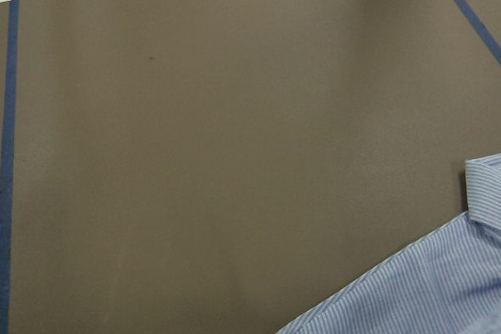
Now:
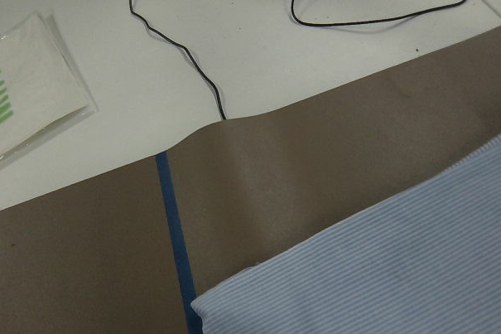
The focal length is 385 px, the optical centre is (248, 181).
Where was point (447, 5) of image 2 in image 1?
out of view
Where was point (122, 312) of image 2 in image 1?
out of view
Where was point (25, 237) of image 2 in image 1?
out of view
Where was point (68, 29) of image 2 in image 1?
out of view
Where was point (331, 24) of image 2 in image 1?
out of view
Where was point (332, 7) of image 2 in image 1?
out of view
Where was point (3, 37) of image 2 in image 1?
out of view
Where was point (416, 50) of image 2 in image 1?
out of view
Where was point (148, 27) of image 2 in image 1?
out of view
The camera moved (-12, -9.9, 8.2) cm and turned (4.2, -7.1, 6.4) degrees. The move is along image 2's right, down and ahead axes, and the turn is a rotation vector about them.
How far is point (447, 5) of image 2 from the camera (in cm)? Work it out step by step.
Match in image 1: out of view, so can't triangulate
Depth by eye ≈ 48.3 cm
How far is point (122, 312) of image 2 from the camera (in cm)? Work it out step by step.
Match in image 1: out of view, so can't triangulate
Depth by eye ≈ 26.4 cm
